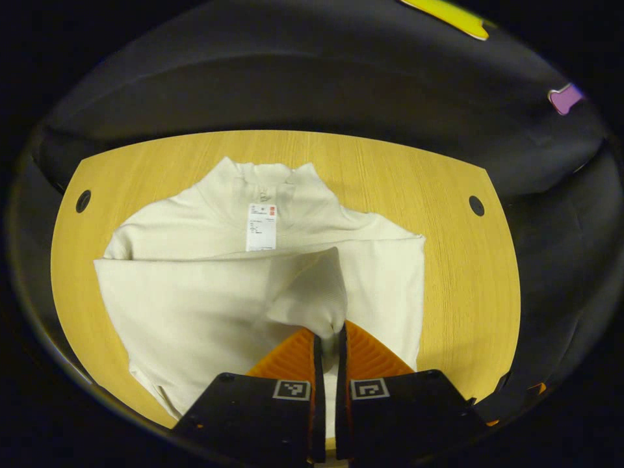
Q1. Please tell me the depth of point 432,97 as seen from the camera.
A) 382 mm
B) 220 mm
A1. B) 220 mm

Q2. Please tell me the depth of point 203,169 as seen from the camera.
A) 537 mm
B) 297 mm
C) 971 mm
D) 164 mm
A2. B) 297 mm

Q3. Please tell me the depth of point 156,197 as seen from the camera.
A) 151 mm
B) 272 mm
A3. B) 272 mm

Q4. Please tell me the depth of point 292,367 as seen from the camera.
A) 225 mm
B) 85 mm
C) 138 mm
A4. B) 85 mm

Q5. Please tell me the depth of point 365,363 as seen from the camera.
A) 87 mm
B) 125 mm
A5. A) 87 mm

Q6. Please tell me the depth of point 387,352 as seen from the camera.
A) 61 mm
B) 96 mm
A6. B) 96 mm

